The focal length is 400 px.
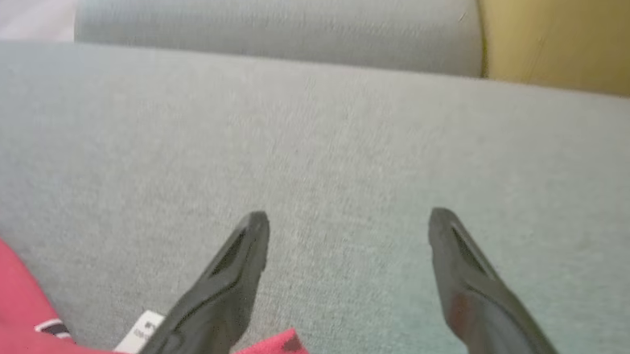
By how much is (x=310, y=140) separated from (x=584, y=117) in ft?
0.677

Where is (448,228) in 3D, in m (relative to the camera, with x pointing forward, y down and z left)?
(0.097, 0.013, -0.034)

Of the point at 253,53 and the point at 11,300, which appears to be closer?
the point at 11,300

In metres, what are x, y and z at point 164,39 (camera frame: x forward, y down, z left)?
(0.527, -0.176, 0.193)

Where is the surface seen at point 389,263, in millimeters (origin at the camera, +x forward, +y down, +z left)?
(194, 43, -37)

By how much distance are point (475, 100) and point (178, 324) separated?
282 mm

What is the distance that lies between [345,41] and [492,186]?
0.317m

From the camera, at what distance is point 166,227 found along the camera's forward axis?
0.709ft

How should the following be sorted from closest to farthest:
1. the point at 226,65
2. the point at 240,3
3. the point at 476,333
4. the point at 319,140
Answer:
the point at 476,333
the point at 319,140
the point at 226,65
the point at 240,3

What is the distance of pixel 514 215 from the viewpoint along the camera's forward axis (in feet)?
0.698

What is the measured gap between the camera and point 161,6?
523 millimetres

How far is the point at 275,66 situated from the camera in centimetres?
34.2

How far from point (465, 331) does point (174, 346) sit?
2.27 inches

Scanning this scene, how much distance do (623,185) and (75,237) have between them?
0.317 meters

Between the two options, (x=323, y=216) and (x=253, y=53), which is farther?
(x=253, y=53)

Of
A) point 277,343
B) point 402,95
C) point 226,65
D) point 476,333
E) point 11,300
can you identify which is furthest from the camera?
point 226,65

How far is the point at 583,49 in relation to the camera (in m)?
0.392

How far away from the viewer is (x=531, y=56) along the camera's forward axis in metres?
0.430

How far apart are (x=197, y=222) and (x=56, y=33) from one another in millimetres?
1302

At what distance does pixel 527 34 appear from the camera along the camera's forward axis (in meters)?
0.427

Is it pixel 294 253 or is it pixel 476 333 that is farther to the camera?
pixel 294 253

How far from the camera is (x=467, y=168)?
24.0 centimetres

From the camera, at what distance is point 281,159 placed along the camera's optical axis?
0.818 ft
